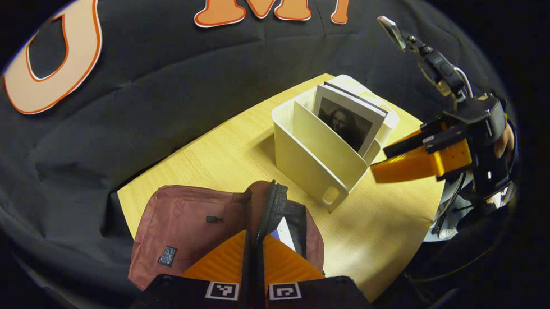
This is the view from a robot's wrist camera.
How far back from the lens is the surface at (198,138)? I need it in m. 0.581 m
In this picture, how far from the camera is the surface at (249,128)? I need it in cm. 61.2 cm
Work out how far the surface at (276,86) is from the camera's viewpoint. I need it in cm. 65.8 cm
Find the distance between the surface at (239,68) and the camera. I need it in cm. 43.9 cm
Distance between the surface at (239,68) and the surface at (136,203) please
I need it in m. 0.552 m
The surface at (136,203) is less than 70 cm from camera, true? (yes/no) Yes
